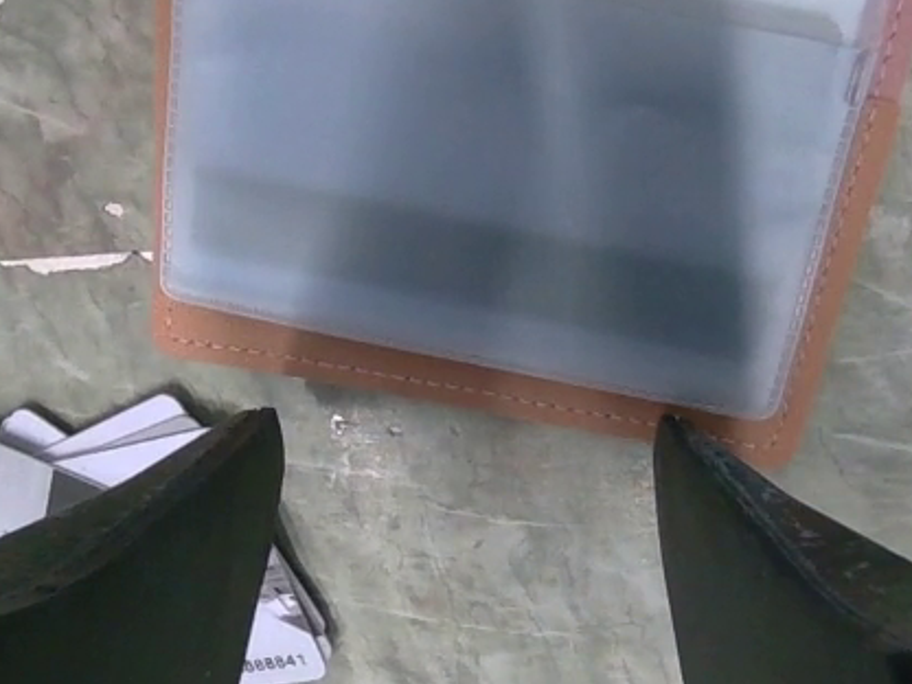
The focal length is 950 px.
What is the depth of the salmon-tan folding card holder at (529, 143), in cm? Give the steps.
Real span ≈ 10.7 cm
Edges: (159, 53), (875, 187)
Apparent span = sqrt((875 - 159)^2 + (187 - 53)^2) = 728 px
Distance from the camera = focal length * real span / apparent span = 950 * 10.7 / 728 = 14.0 cm
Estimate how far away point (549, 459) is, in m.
0.159
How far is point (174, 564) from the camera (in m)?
0.101
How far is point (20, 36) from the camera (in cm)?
14.8
